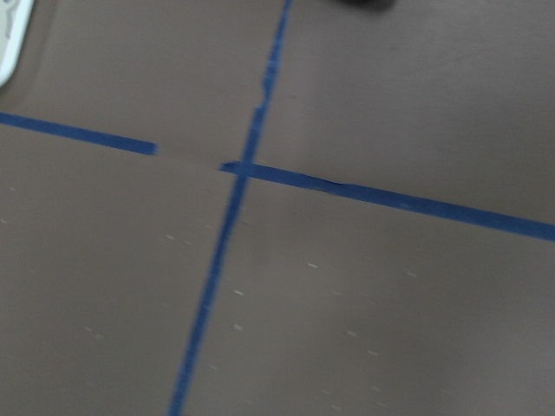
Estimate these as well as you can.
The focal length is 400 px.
Find the distance between the spot at (x=316, y=383) and the camera. Measure in m. About 0.261 m.
Estimate how far the spot at (x=266, y=179) lies from the spot at (x=62, y=306) in the physical scene. Measure in m. About 0.187 m.
The spot at (x=145, y=29) closer than 0.2 m to the lens? Reply YES or NO. NO.
Does the spot at (x=266, y=179) fall at a range of less than 0.4 m from the camera? Reply YES or NO. YES.
